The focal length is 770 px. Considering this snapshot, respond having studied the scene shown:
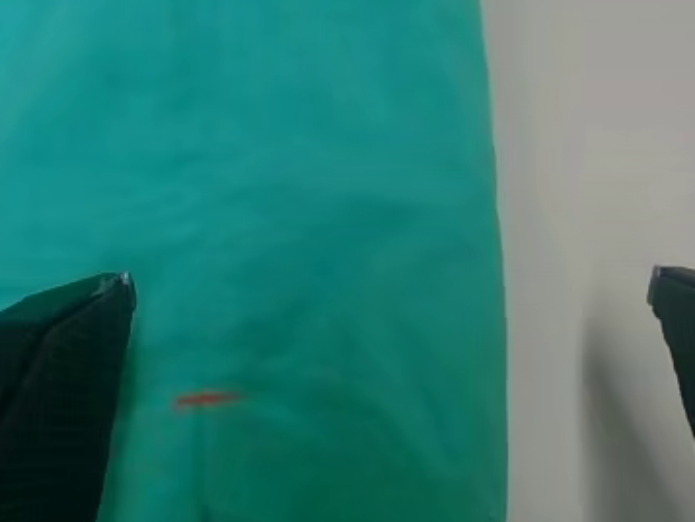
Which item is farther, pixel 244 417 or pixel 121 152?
pixel 121 152

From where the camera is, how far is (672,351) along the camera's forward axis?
99 mm

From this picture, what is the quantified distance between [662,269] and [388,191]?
41 mm

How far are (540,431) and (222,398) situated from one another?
0.049 m

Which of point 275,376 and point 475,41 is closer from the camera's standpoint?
point 275,376

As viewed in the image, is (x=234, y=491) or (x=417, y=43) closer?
(x=234, y=491)

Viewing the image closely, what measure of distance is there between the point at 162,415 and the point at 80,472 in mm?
22

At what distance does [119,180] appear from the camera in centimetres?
12.0

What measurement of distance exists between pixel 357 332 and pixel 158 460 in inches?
1.23

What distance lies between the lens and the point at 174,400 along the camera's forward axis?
10.4 centimetres

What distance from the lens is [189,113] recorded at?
0.126m

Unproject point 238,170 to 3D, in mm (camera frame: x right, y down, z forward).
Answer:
(-17, -14, 119)

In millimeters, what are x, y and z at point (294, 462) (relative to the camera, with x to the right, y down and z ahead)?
(-7, 26, 99)

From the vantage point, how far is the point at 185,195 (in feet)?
0.389

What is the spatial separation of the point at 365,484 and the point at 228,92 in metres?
0.067

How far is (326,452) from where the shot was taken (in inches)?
3.94

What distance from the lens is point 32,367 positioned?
7.1 cm

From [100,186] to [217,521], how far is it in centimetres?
5.5

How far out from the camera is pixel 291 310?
108 millimetres

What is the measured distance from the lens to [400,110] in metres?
0.129

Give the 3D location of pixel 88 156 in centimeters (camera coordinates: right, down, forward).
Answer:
(-4.2, -1.7, 12.2)
